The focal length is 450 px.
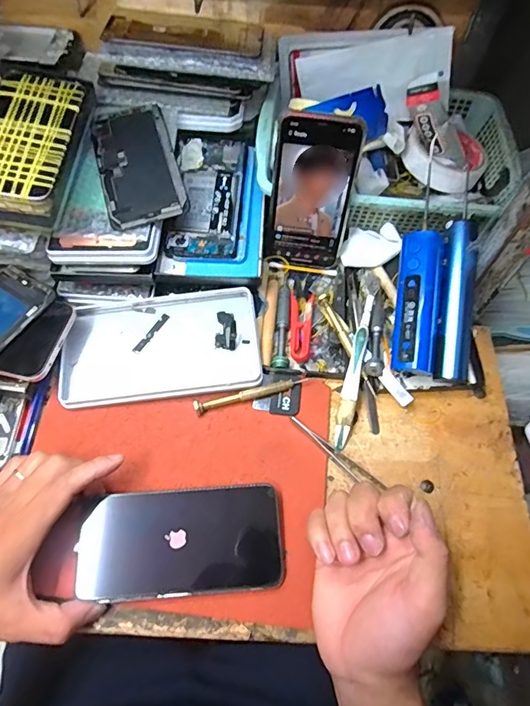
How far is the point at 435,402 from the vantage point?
1.394 feet

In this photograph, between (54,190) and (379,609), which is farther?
(54,190)

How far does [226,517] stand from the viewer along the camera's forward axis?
0.36m

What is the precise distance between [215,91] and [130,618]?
494 mm

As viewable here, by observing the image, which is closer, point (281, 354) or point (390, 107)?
point (281, 354)

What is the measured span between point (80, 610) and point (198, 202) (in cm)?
37.1

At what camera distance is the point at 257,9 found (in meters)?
0.47

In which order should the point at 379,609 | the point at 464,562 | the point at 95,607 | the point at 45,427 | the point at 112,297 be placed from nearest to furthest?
the point at 379,609, the point at 95,607, the point at 464,562, the point at 45,427, the point at 112,297

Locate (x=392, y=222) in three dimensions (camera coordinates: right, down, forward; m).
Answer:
(0.134, -0.137, 0.475)

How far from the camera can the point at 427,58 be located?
1.511ft

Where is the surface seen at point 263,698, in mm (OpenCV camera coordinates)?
(-1, 360, 470)

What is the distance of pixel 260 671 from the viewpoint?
1.609ft

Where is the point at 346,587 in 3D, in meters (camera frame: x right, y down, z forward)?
(0.058, 0.167, 0.321)

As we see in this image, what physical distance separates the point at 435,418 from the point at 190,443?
0.738 ft

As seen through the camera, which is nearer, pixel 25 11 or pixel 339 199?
pixel 339 199

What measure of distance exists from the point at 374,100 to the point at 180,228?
0.784 ft

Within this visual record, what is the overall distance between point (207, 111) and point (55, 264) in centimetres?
22.9

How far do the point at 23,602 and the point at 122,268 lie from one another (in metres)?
0.28

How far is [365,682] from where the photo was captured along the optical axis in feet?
0.93

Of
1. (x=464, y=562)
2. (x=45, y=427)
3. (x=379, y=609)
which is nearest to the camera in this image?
(x=379, y=609)

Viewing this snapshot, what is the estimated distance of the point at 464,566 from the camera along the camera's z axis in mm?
360

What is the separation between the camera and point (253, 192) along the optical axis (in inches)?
18.88

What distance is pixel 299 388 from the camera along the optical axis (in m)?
0.42
